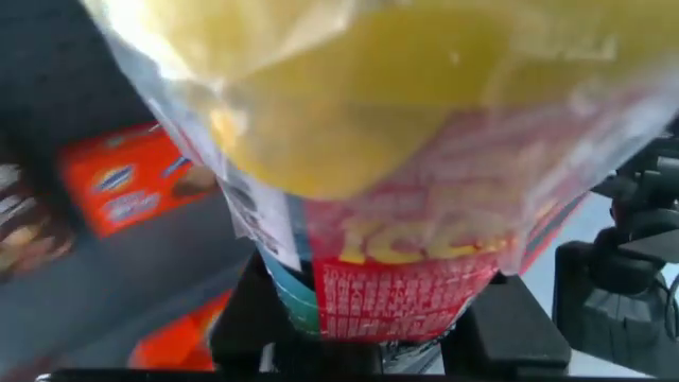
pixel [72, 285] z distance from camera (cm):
26.1
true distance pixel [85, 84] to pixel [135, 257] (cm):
14.5
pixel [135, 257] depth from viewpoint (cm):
29.3
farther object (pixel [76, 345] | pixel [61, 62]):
pixel [76, 345]
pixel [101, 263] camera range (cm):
27.2
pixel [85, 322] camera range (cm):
27.6
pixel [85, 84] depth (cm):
21.5
